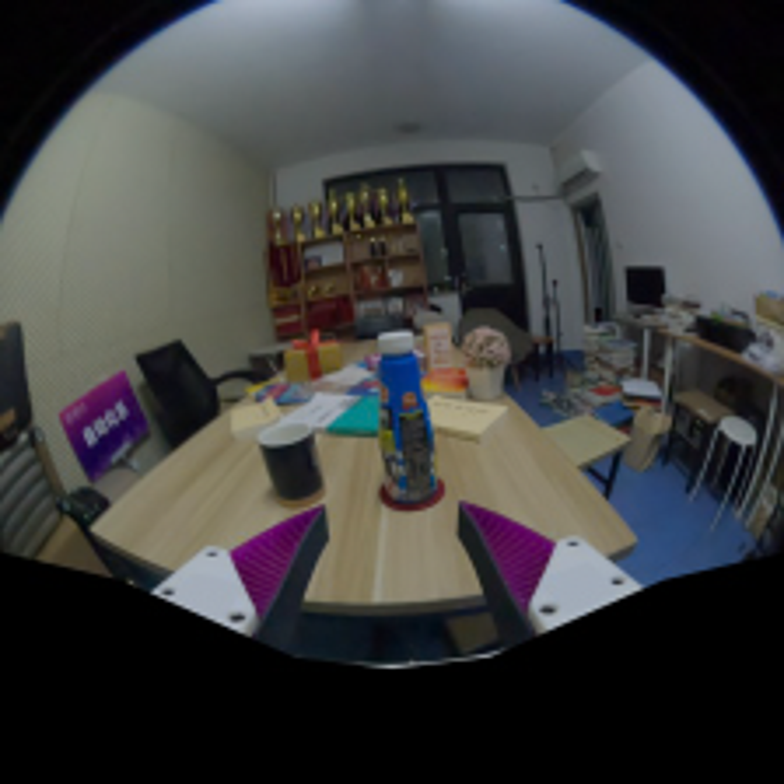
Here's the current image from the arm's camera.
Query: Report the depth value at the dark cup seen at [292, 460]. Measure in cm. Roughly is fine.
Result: 37
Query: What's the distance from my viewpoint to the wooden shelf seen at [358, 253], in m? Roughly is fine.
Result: 3.27
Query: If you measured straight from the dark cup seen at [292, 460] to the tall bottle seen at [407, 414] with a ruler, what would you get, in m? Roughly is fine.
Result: 0.16
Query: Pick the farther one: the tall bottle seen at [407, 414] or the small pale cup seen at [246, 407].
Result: small pale cup
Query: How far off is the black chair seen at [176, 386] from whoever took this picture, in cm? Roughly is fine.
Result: 144
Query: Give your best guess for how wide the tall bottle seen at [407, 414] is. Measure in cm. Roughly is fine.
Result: 6
